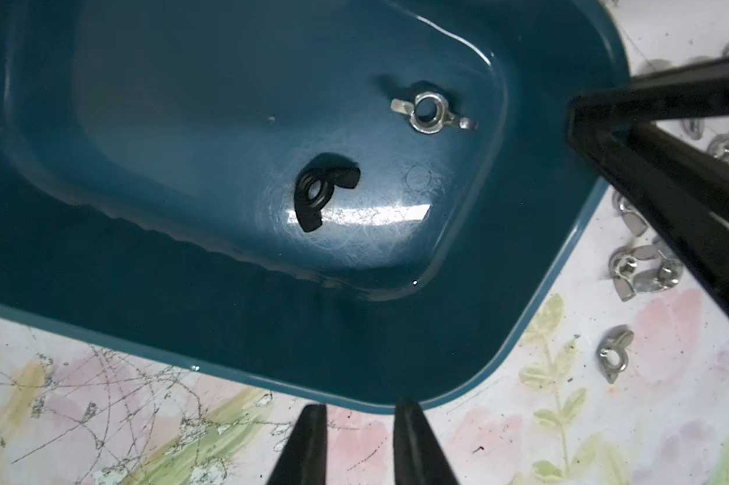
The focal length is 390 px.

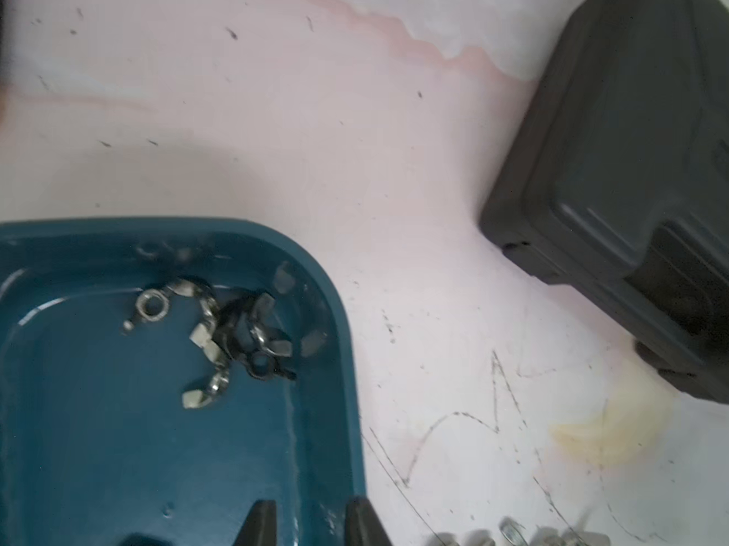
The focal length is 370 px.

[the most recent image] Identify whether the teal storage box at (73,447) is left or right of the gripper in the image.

left

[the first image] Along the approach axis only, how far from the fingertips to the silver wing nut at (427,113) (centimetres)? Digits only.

13.5

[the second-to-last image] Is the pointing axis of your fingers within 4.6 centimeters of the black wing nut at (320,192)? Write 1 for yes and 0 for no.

1

